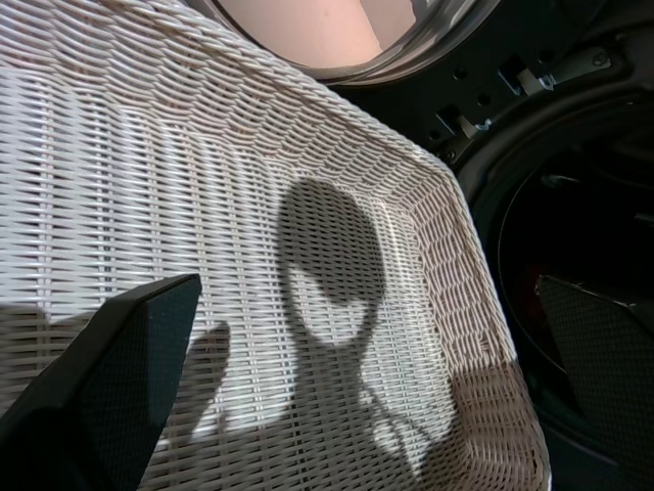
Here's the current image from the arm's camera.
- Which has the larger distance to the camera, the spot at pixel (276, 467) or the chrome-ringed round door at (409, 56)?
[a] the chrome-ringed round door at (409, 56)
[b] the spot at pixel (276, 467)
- [a]
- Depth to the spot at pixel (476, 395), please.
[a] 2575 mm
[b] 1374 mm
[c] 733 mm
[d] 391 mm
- [d]
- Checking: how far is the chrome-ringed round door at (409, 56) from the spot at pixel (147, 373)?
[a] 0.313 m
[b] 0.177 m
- [a]
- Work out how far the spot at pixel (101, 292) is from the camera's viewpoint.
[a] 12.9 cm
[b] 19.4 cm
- [b]
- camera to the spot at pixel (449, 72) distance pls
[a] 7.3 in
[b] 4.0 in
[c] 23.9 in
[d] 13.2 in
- [d]
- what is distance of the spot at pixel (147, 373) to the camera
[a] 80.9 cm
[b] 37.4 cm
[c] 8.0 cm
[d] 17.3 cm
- [c]
